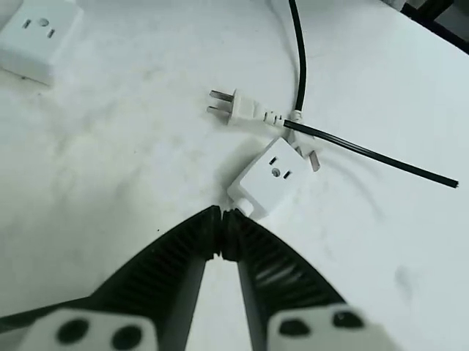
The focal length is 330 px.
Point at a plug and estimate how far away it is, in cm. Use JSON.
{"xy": [275, 173], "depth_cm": 19.8}
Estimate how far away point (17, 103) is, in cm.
17.4
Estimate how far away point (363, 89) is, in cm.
29.6
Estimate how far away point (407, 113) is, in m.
0.307
